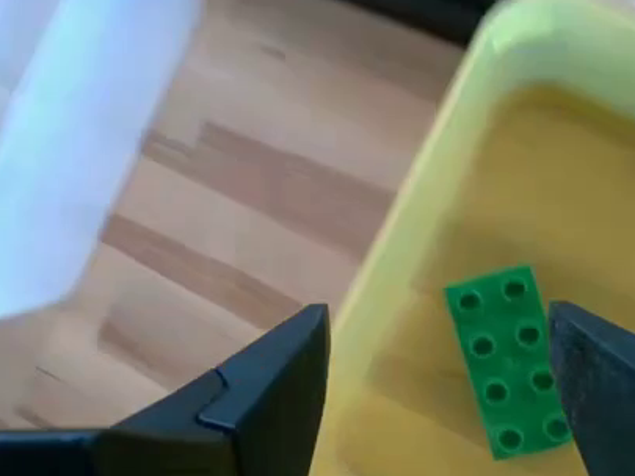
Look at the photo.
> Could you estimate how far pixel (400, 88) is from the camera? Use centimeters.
21.0
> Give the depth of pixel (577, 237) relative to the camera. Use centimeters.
18.2
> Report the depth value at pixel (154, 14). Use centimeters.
21.1
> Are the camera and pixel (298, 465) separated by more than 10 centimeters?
nope
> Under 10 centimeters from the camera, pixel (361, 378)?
nope
